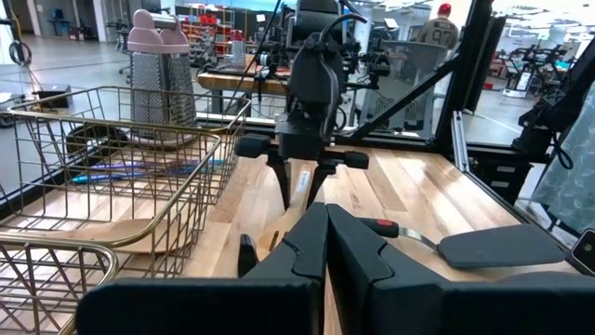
[request] Give me the range from the camera to pixel (46, 212).
A) 41 cm B) 68 cm
[reply] A) 41 cm
[request] Give me the range from the camera to pixel (331, 87).
A) 57 cm B) 34 cm
[reply] B) 34 cm
[request] Give me the range from the camera to pixel (383, 210).
A) 49 cm B) 81 cm
[reply] A) 49 cm
[request] Give me the range from the camera to pixel (442, 197).
A) 30 cm B) 56 cm C) 9 cm D) 17 cm
[reply] B) 56 cm
[request] Give me the range from the camera to pixel (513, 76).
A) 382 cm B) 45 cm C) 91 cm D) 187 cm
[reply] A) 382 cm
[request] Give me the range from the camera to pixel (204, 221).
A) 20 cm B) 42 cm
[reply] B) 42 cm
[request] Give me the depth of pixel (565, 44).
A) 1123 cm B) 764 cm C) 353 cm D) 519 cm
[reply] C) 353 cm
